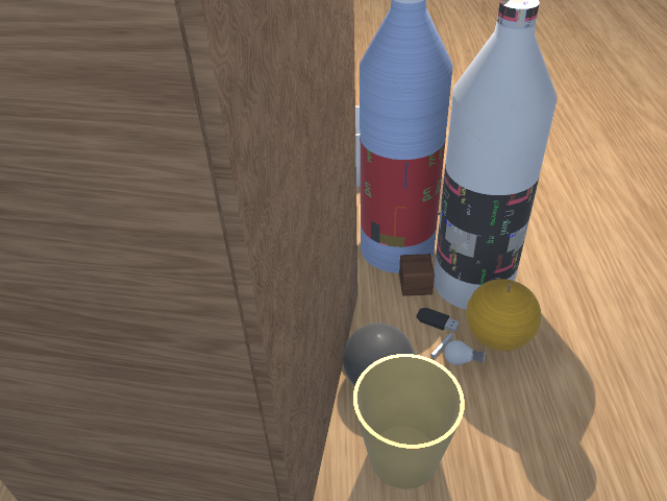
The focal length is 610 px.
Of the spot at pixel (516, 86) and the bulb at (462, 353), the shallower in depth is the spot at pixel (516, 86).
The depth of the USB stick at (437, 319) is 0.640 metres.
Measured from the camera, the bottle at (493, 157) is 0.527 metres away.
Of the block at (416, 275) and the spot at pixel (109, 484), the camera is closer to the spot at pixel (109, 484).
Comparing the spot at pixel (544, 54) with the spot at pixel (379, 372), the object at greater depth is the spot at pixel (544, 54).
